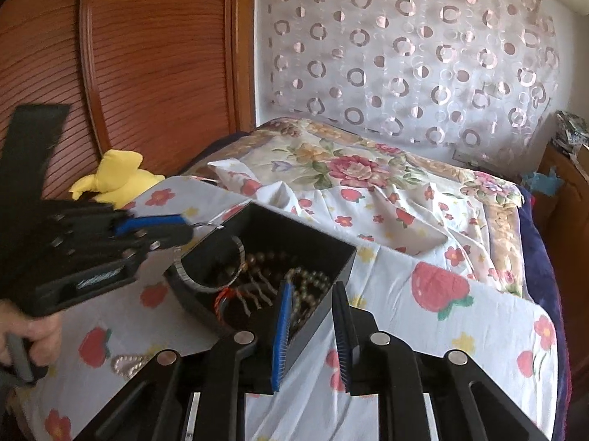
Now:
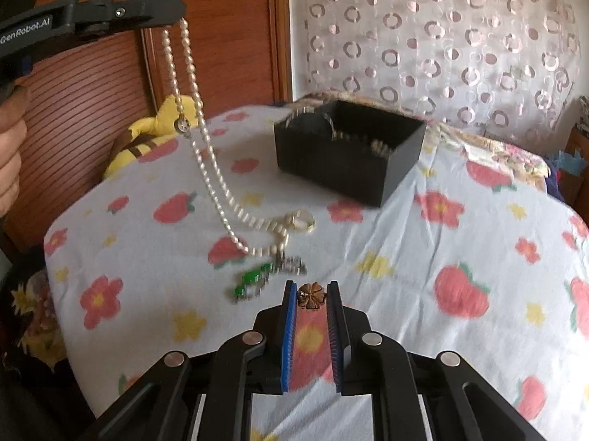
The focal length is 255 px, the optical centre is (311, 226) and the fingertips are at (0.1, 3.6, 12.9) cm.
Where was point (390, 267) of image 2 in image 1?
out of view
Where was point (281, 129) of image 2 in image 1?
[174, 279]
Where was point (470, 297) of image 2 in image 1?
out of view
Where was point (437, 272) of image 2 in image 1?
out of view
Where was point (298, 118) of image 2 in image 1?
[199, 248]
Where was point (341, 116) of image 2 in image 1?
[252, 228]
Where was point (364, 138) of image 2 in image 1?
[281, 257]
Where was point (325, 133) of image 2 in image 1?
[236, 257]
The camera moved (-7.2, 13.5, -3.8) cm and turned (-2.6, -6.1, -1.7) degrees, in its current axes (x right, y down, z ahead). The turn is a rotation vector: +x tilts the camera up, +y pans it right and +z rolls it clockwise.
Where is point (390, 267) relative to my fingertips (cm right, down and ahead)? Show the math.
In image 1: out of view, so can't triangulate
Depth by eye: about 18.3 cm
Right of the camera: about 5.9 cm
Down from the camera: about 3.1 cm
From the fingertips = (right, down, depth) - fingertips = (5.9, 3.1, 18.3) - (0.1, 3.6, 12.9) = (5.8, -0.5, 5.4) cm
Between the fingers? no
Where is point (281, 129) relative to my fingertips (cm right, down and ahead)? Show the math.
In image 1: (174, 279)
Lens distortion: too large to triangulate
Depth by eye: about 24.1 cm
Right of the camera: about -3.1 cm
Down from the camera: about -9.8 cm
From the fingertips = (right, down, depth) - fingertips = (-3.1, -9.8, 24.1) - (0.1, 3.6, 12.9) = (-3.2, -13.4, 11.2) cm
Between the fingers? no
